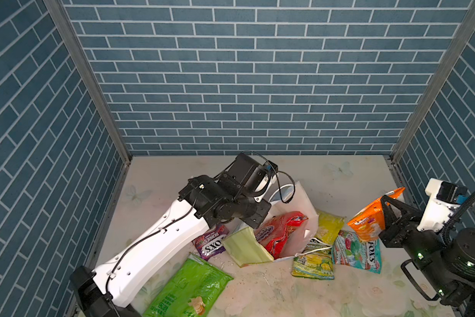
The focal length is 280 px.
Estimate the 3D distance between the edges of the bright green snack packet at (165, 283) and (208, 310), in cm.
16.2
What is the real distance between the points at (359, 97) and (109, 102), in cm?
93.1
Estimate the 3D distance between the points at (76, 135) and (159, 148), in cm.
36.9
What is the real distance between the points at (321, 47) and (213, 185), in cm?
66.8
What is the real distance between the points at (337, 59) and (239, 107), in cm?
37.7
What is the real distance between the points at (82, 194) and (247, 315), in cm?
66.8
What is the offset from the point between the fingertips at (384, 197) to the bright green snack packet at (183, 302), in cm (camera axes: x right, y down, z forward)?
-46.4, 31.3, 23.2
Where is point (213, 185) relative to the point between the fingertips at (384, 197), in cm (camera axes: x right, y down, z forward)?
-33.6, -2.6, -7.9
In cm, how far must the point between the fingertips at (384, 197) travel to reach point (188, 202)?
38.8
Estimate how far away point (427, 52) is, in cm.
92.2
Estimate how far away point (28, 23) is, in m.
0.73
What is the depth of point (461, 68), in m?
0.89
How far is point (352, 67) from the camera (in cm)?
95.7
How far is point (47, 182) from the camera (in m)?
0.78
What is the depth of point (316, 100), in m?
1.05
